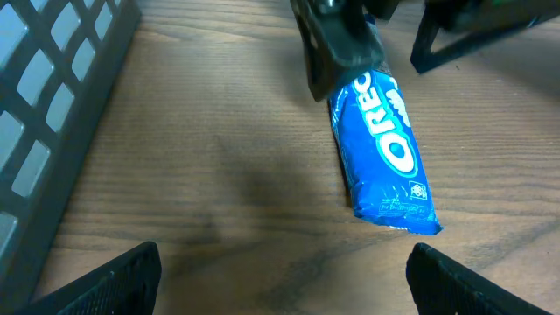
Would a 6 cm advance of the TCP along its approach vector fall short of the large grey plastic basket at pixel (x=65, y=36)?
Yes
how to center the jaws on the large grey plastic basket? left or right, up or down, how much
11.2 cm to the left; 6.5 cm up
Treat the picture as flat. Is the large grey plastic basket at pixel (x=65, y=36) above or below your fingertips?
Above
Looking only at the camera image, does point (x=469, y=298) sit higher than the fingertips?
No
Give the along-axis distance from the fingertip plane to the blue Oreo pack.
9.7 cm
